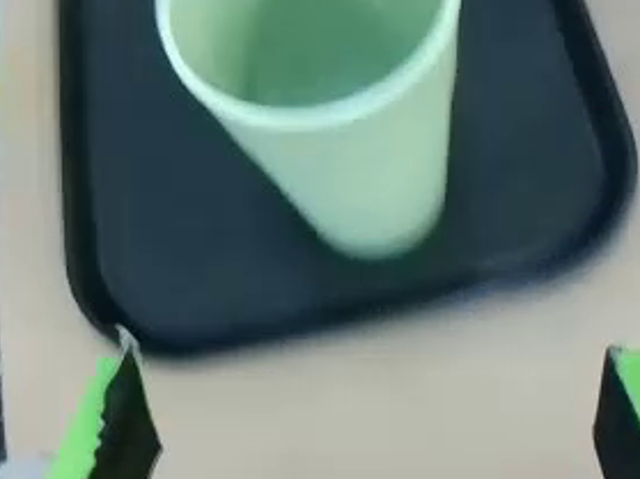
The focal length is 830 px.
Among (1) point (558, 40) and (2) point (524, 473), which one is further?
(1) point (558, 40)

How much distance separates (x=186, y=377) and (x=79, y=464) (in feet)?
0.85

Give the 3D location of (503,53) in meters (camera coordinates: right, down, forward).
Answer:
(0.087, -0.087, 0.379)

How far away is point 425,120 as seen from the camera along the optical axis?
242mm

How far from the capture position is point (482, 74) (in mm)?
378

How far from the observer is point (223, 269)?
0.37 m

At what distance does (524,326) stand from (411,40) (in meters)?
0.13

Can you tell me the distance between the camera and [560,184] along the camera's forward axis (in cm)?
35.6

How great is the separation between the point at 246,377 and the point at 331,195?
115mm

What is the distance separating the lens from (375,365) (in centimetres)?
35.3

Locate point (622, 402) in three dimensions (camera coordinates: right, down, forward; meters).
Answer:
(0.045, 0.025, 0.119)

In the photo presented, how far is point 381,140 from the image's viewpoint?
9.23 inches

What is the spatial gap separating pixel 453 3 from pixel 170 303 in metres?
0.21

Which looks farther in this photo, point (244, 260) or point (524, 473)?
point (244, 260)

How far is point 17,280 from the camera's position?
0.39m

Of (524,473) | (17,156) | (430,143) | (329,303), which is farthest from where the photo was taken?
(17,156)

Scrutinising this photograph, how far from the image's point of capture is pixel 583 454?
32.4 centimetres
